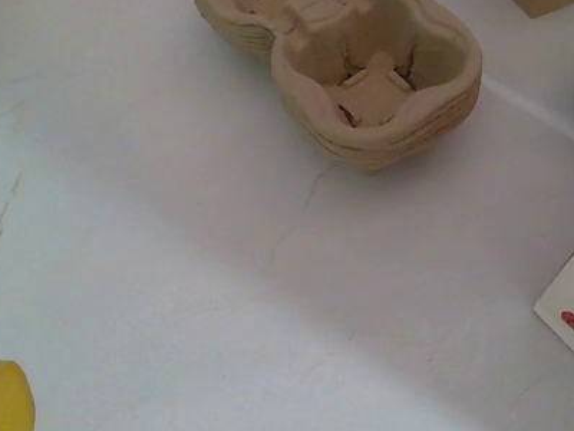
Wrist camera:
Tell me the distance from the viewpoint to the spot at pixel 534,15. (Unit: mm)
Its depth is about 389mm.
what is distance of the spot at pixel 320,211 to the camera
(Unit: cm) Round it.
Its depth is about 35cm.
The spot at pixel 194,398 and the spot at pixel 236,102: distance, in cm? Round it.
Straight line: 20cm.
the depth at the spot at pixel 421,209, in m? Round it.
Estimated at 0.34m.
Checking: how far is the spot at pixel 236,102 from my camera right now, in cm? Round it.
Approximately 40cm.
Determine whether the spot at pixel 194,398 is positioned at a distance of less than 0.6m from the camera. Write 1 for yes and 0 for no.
1
